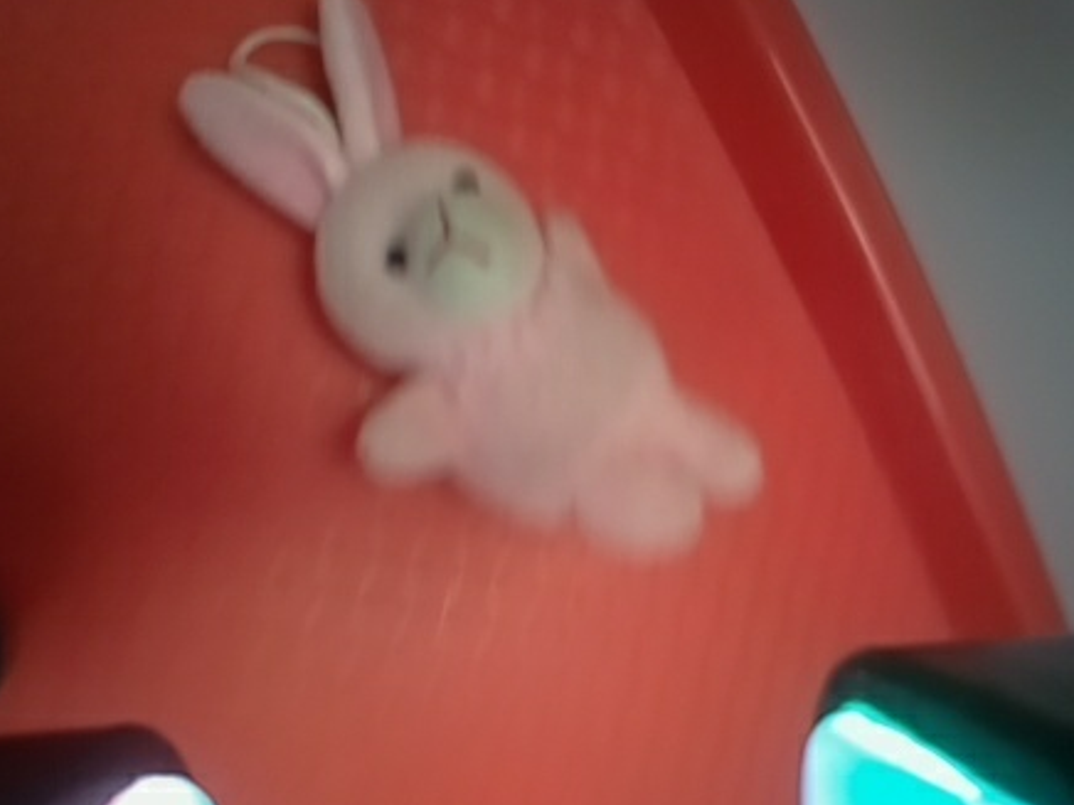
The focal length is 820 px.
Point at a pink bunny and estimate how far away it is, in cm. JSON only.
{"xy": [538, 397], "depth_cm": 12.5}
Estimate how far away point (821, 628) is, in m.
0.17
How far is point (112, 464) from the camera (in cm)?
13.6
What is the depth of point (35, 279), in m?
0.13
